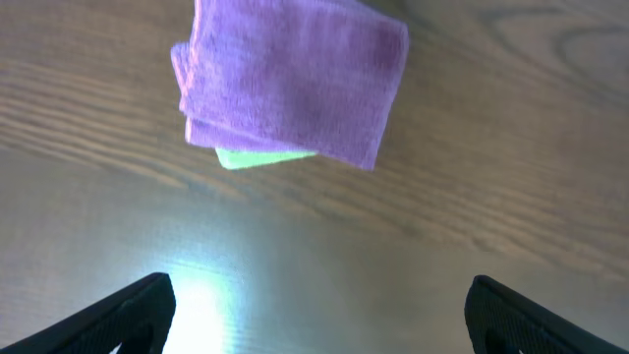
(1) need distance the point at <388, 300> to the point at <226, 277>
Answer in metres.
Solution: Close to 0.167 meters.
(2) the depth at the point at <382, 183> (metres)?
Solution: Depth: 0.331 meters.
(3) Looking at this photo, what's the depth of the point at <271, 328> (metres)?
Solution: Estimated at 0.317 meters.
(4) The point at <226, 277> — depth (metres)?
Solution: I'd say 0.311 meters.
(5) Give the depth of the point at <388, 300> relative to the camera. Answer in metres.
Solution: About 0.332 meters from the camera.
